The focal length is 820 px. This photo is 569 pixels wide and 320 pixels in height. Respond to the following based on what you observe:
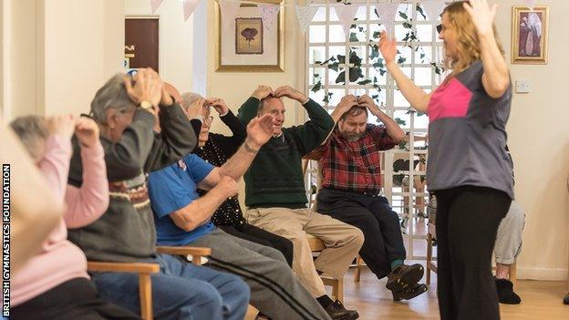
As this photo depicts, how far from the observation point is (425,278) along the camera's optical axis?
547 centimetres

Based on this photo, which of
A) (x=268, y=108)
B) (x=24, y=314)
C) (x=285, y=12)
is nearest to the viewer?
(x=24, y=314)

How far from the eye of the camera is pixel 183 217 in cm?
302

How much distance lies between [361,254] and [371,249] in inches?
2.7

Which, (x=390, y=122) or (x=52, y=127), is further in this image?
(x=390, y=122)

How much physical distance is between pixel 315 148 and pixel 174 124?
197 centimetres

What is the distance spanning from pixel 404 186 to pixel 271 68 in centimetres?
130

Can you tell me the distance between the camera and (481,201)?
9.13ft

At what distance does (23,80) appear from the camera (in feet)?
9.99

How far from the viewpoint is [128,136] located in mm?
2406

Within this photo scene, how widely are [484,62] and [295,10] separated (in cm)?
277

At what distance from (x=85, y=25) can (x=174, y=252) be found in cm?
105

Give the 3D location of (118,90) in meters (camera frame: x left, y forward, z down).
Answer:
(0.51, 2.53, -0.21)

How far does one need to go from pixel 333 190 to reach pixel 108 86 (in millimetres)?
2469

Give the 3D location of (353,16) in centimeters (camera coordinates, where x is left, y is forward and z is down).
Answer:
(-45, 541, -94)

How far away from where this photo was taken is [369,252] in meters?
4.63

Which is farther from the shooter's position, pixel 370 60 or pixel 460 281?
pixel 370 60

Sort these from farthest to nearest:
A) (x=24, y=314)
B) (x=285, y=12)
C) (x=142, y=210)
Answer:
(x=285, y=12) > (x=142, y=210) > (x=24, y=314)

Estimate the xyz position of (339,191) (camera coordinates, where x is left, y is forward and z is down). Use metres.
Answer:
(-0.32, 4.82, 0.19)

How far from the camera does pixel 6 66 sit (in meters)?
3.00

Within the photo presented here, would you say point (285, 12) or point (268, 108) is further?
point (285, 12)

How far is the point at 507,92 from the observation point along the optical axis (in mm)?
2781

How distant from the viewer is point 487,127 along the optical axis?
2816mm
